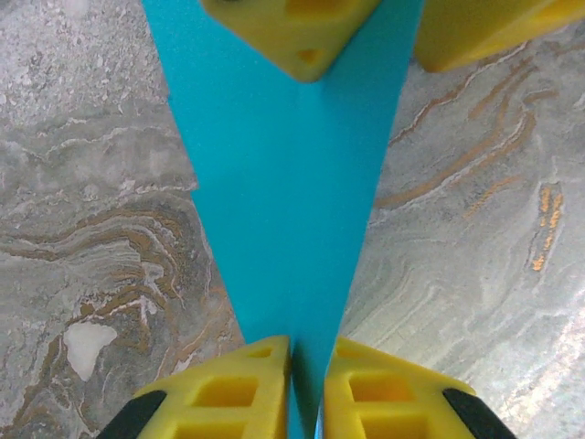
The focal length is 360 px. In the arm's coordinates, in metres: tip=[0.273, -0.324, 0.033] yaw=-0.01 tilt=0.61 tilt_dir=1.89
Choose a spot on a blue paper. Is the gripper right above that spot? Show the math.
Blue paper: pixel (285, 151)
Where the gripper would land: (302, 355)
Offset right in the image ≈ -0.006 m
Offset up in the image ≈ 0.057 m
Image right, in the arm's axes = (cos(yaw), sin(yaw)) = (cos(-0.01), sin(-0.01)) = (1.000, -0.010)
Image up, in the arm's axes = (-sin(yaw), cos(yaw)) = (0.010, 1.000)
Move = offset right × image right + offset up × image up = -0.006 × (1.000, -0.010) + 0.057 × (0.010, 1.000) = (-0.005, 0.057) m
New position = tip + move = (0.273, -0.324) + (-0.005, 0.057) = (0.268, -0.267) m
Length of the move = √((-0.005)² + 0.057²) = 0.057 m
Lined up (within 0.02 m)? 0.057 ≥ 0.02, so no
